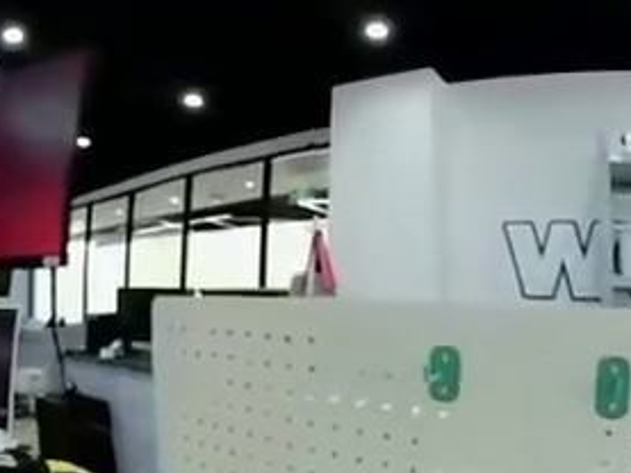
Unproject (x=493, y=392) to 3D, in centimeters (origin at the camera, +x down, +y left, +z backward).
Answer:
(11.3, -13.2, -32.6)

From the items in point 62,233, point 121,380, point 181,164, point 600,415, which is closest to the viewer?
point 600,415

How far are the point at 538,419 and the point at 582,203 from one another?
2527 mm

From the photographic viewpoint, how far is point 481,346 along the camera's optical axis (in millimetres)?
336

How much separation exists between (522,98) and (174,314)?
2.75 meters

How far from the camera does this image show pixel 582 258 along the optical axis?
2.39m

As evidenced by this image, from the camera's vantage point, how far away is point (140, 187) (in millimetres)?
5479

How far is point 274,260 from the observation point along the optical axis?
13.745 feet

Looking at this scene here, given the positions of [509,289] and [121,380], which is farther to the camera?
[509,289]

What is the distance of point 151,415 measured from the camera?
2.19 meters

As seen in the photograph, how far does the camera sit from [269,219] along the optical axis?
4.28m

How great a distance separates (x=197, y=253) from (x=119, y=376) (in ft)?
8.05

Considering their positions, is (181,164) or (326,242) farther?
(181,164)

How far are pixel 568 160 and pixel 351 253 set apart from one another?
141.3cm

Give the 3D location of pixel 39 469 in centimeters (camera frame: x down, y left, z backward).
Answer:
(12.4, 16.4, -22.1)

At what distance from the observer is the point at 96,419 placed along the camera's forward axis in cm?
237.4

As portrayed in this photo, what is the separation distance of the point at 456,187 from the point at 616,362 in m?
2.69

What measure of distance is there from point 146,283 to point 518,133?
411.7 cm

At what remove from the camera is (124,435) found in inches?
91.11

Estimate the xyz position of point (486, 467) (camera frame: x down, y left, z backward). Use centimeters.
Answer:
(17.3, -13.0, -31.9)

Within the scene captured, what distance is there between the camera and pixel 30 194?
65.6 centimetres

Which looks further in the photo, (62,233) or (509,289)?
(509,289)

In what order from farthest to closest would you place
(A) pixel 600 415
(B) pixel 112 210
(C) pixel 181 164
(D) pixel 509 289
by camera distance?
(B) pixel 112 210, (C) pixel 181 164, (D) pixel 509 289, (A) pixel 600 415
